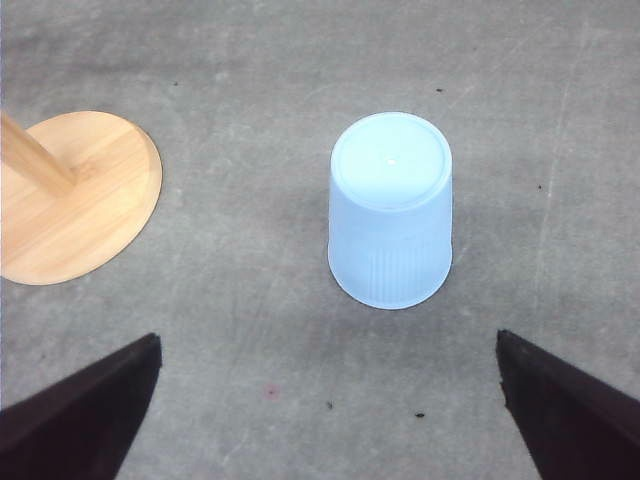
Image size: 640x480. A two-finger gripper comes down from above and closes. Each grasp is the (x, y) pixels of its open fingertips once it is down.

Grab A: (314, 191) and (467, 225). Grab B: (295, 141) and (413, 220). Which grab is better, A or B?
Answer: A

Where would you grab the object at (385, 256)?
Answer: [[313, 204], [471, 209]]

